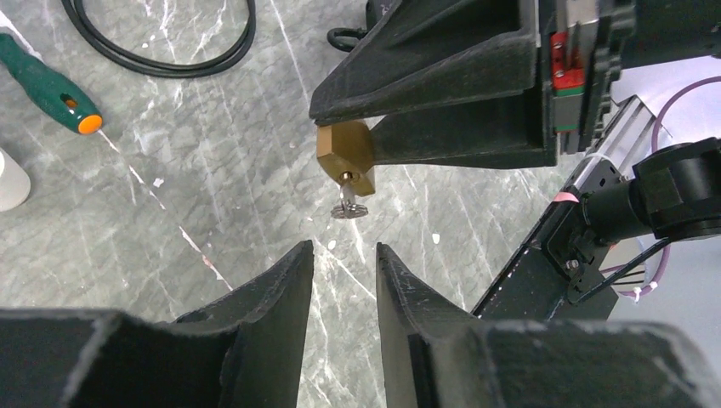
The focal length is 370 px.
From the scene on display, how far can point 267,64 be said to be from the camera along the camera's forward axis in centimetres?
34.2

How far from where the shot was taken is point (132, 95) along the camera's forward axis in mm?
285

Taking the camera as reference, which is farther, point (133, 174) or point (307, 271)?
point (133, 174)

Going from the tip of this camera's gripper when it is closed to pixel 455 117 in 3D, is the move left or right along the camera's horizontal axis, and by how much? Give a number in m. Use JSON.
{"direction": "right", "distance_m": 0.047}

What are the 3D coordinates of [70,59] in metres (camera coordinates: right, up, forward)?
(-0.219, 0.111, 0.275)

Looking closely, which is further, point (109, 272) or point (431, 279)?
point (431, 279)

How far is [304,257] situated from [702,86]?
69.4cm

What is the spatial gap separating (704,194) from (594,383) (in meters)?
0.406

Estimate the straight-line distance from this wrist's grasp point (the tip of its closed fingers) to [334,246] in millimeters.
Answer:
164

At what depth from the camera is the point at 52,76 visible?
0.244m

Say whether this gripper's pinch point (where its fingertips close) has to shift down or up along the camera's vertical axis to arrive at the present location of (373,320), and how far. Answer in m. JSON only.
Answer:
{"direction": "down", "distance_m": 0.077}

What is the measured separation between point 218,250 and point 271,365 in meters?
0.217

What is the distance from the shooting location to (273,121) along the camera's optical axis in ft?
1.068

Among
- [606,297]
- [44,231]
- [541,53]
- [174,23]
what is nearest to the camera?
[541,53]

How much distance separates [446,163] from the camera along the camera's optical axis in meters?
0.164

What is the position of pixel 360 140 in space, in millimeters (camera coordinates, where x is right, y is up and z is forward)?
(0, 28, 154)

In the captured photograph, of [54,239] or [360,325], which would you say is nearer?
[54,239]

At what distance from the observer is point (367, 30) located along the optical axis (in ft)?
1.283

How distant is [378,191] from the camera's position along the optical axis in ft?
1.135

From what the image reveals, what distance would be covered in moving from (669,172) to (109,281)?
0.474m

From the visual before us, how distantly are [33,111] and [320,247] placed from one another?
22.8 cm

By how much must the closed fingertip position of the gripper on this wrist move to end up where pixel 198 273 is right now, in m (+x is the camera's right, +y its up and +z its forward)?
(-0.111, -0.031, 0.116)

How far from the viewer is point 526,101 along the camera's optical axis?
0.146 metres

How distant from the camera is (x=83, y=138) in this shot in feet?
0.861

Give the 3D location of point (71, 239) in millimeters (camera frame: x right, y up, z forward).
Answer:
(-191, -22, 241)

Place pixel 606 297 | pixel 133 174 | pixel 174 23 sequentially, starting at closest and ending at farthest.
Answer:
pixel 133 174
pixel 174 23
pixel 606 297

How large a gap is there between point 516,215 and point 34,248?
0.420 m
